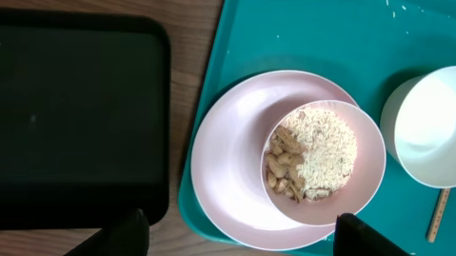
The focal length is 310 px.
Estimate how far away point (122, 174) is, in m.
0.309
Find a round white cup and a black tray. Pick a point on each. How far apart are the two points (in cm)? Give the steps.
Round white cup: pixel (444, 113), depth ≈ 33.6 cm
Black tray: pixel (54, 77), depth ≈ 28.7 cm
Offset across the image ≈ 39.8 cm
Depth offset = 33.6 − 28.7 = 4.9 cm
Straight-line distance = √(offset across the image² + depth offset²) = √(39.8² + 4.9²) = 40.1 cm
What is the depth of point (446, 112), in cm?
33.6
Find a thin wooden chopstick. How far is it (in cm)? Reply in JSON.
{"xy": [437, 216], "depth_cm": 35.8}
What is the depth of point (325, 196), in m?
0.314
